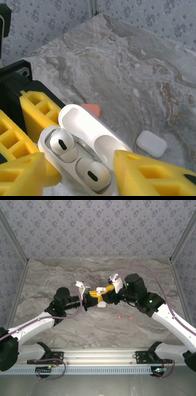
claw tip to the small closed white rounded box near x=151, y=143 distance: 31cm
